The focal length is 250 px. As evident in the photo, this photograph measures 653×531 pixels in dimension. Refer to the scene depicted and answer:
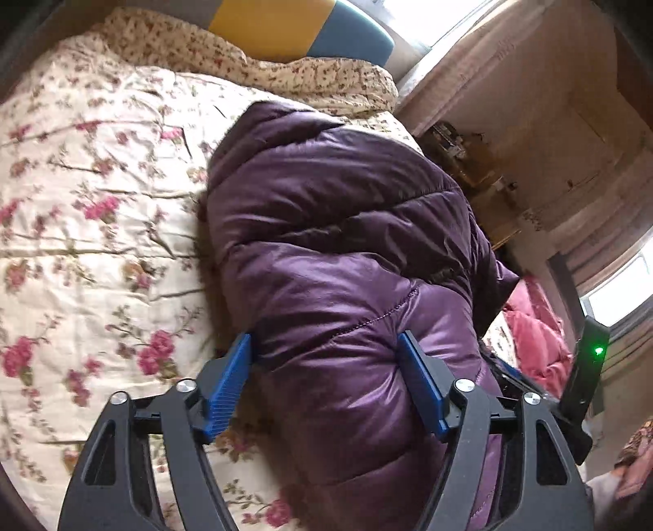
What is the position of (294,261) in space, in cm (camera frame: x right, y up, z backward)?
(-1.5, 0.5, -11.8)

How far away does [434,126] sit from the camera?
53.64 inches

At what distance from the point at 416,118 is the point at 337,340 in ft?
4.818

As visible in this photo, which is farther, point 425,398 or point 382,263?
point 382,263

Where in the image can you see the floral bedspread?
(102, 204)

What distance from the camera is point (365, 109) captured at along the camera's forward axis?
0.863 m

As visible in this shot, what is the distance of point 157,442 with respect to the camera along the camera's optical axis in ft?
0.275

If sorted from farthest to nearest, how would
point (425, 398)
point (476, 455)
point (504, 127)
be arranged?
1. point (504, 127)
2. point (425, 398)
3. point (476, 455)

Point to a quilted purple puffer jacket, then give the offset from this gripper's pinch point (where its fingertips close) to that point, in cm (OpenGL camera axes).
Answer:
(327, 213), offset (0.1, 6.7, -0.1)

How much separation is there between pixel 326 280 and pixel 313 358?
0.115 ft

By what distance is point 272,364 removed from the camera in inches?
4.26

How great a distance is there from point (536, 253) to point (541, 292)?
745mm

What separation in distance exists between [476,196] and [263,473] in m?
1.868

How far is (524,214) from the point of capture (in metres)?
1.983

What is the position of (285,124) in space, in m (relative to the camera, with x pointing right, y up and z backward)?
(-0.026, 0.094, -0.138)

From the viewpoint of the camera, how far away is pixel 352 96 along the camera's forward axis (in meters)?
0.833

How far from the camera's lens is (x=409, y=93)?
40.52 inches

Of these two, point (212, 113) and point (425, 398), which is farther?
point (212, 113)

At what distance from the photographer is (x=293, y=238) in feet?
0.417
